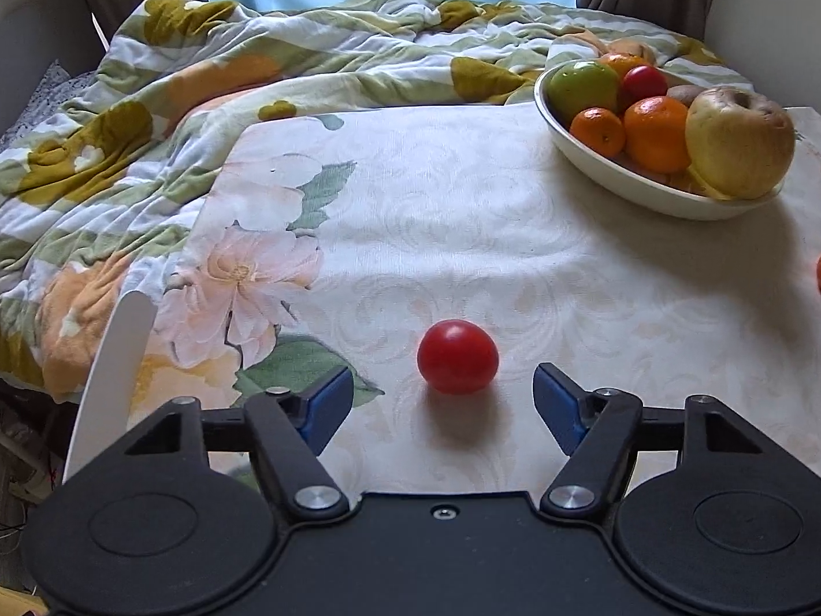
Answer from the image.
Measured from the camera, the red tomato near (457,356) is 16.3 cm away.
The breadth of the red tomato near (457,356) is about 3.2 cm.
